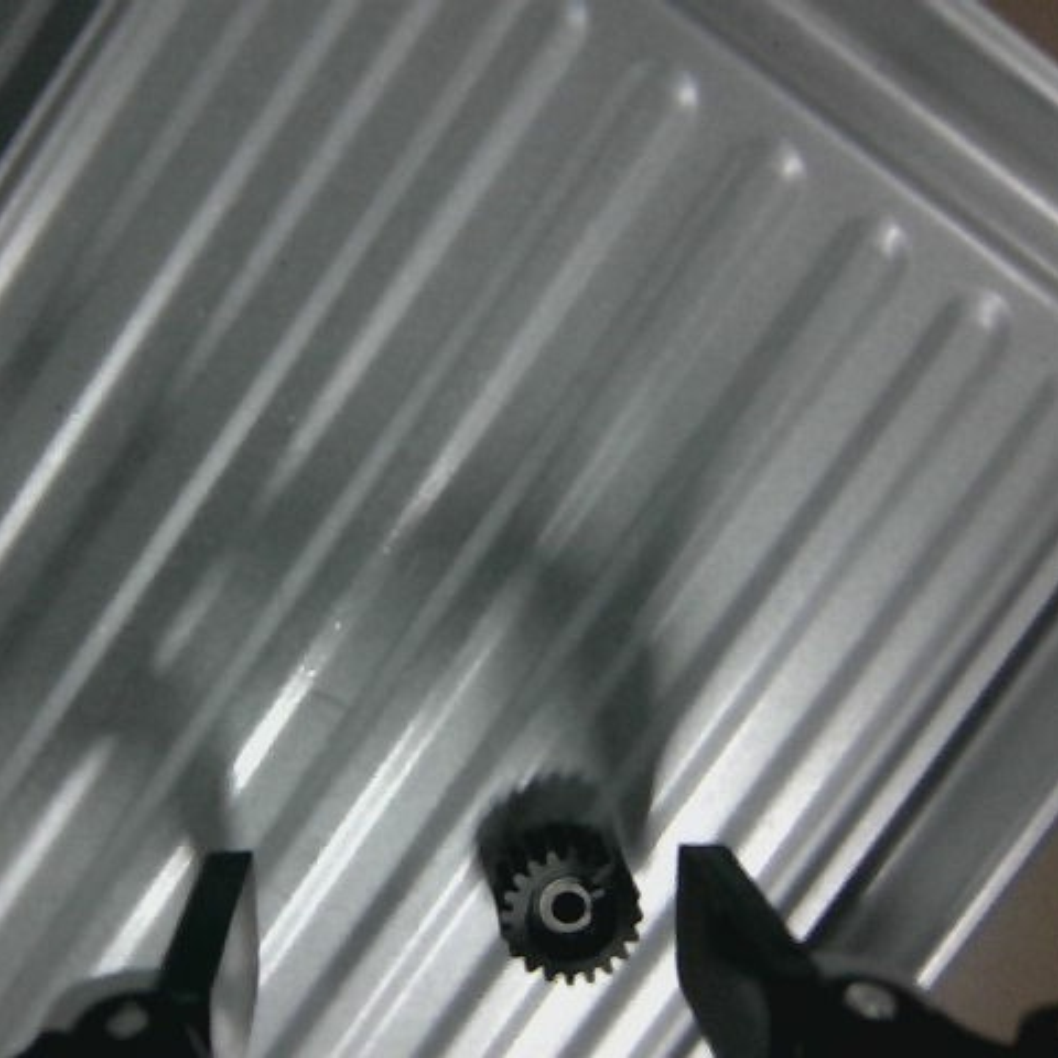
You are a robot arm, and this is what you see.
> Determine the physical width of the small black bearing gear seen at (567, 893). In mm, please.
21mm.
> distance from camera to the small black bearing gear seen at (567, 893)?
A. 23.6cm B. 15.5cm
B. 15.5cm
